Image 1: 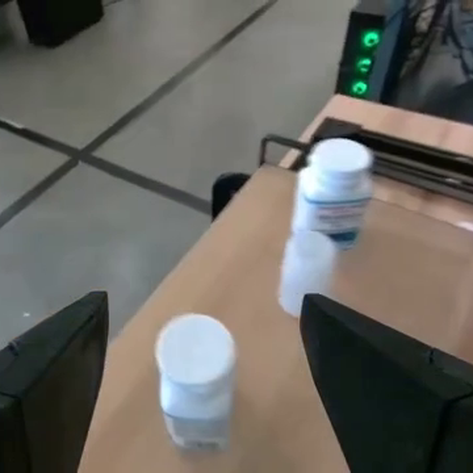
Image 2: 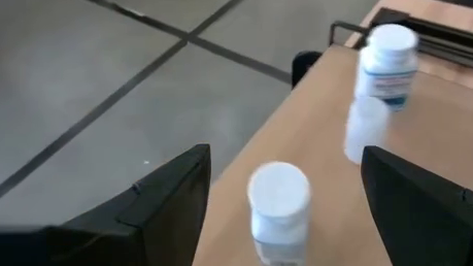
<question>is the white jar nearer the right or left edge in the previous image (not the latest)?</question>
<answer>right</answer>
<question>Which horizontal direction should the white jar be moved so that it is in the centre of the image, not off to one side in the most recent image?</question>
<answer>left</answer>
